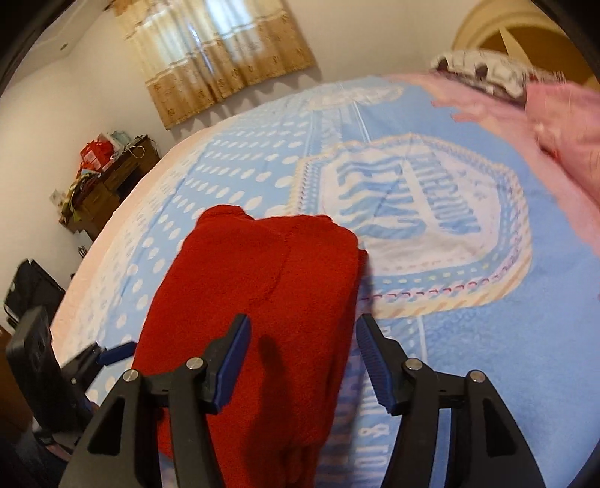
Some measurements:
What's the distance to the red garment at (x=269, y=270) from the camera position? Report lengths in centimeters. Approximately 18.8 centimeters.
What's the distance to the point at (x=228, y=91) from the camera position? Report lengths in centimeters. Approximately 148.0 centimeters.
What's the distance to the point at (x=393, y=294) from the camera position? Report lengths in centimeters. Approximately 18.0 centimeters.
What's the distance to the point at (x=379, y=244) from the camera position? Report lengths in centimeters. Approximately 21.5 centimeters.
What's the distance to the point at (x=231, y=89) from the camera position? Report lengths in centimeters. Approximately 148.0 centimeters.
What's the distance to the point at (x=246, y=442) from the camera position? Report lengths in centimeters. Approximately 10.4 centimeters.
